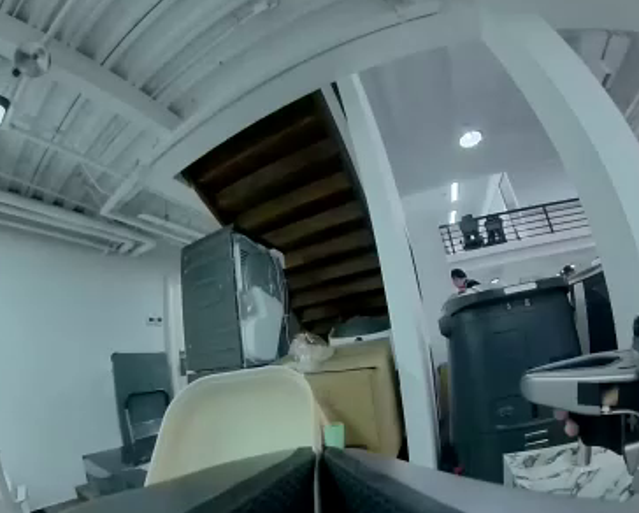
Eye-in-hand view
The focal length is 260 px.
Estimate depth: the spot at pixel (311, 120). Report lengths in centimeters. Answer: 176
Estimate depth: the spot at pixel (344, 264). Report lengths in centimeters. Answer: 249
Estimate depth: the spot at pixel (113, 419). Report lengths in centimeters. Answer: 180
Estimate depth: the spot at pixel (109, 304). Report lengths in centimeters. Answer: 227
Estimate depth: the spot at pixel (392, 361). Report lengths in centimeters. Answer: 99
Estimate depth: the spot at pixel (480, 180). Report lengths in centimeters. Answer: 522
